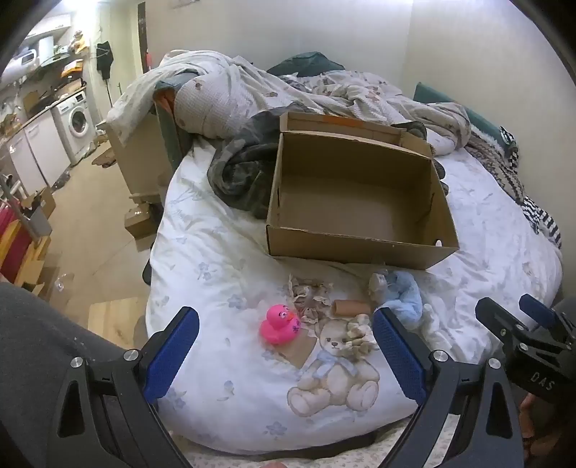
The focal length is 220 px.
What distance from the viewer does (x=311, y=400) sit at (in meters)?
0.207

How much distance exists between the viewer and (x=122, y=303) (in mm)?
574

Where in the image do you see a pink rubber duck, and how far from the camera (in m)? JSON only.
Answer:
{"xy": [279, 325], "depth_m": 0.235}

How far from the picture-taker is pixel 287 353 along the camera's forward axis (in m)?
0.241

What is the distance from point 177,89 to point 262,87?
0.292 meters

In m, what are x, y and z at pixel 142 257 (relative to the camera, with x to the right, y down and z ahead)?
(-0.661, 0.057, 0.874)

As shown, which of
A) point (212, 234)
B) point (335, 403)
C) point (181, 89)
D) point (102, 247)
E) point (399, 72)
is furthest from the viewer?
point (399, 72)

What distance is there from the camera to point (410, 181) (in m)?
0.385

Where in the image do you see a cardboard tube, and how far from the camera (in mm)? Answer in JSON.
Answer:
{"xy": [351, 307], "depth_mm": 280}

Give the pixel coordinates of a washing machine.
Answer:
(77, 120)

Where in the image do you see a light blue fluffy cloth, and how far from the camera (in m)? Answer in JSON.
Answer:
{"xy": [406, 293], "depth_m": 0.260}

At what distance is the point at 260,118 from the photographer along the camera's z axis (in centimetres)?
47.1

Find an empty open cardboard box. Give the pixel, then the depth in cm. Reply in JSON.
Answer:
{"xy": [360, 248], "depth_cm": 28.2}

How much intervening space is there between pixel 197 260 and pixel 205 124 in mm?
394

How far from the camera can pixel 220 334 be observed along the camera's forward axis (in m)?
0.254

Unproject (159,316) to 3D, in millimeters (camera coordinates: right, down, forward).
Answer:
(-171, 97, 255)

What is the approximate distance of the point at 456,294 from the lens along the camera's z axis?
0.945 feet

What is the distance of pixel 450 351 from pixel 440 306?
0.256 ft

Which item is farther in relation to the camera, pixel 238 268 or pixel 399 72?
pixel 399 72

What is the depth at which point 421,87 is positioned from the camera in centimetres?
108.9

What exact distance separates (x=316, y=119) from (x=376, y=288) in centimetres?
40.7

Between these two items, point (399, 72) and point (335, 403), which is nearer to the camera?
point (335, 403)
